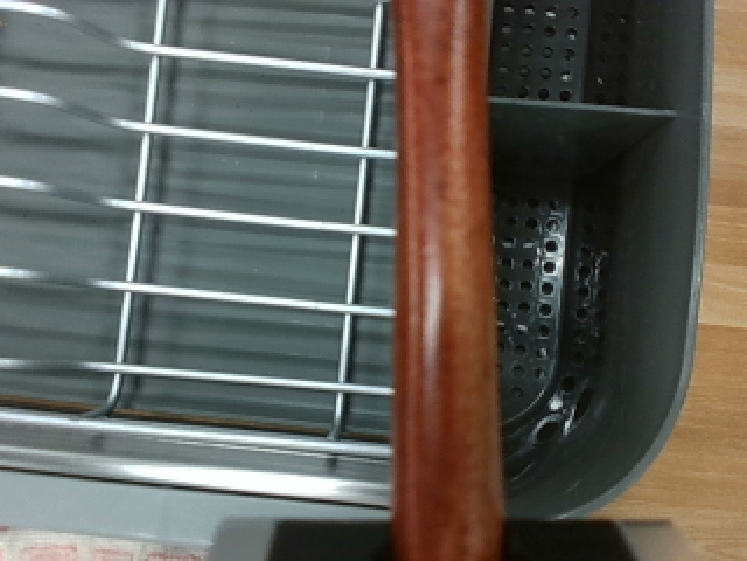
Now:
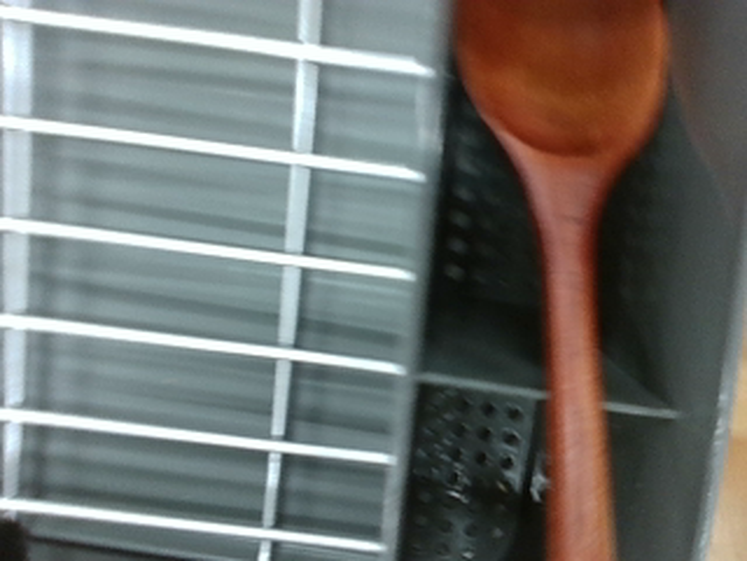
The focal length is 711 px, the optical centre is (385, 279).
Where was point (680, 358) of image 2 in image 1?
[677, 86]
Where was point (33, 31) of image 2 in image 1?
out of view
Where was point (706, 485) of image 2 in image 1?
[704, 141]
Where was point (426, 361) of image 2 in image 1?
[490, 108]
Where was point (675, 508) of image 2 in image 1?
[685, 182]
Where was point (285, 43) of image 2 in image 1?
out of view
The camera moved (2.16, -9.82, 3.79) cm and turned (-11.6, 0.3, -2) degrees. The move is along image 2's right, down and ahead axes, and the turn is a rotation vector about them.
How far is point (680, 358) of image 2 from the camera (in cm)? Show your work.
In image 1: (677, 86)
Lens distortion: small
Corrected for the turn = (677, 86) rotated by (11.6, -0.3, 2) degrees = (705, -68)
Parallax in y = -68 - 358 = -426 px
Pixels from centre = -68 - 279 = -347 px
Depth = (focal length * move down - pixels from centre * move ahead) / parallax = (711 * (-9.82) - (-347) * 3.79) / (-426) = (-6982.02 - (-1315.13)) / (-426) = -5666.89 / (-426) = 13.3 cm
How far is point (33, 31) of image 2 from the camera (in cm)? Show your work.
In image 1: out of view, so can't triangulate
Depth: about 22.4 cm
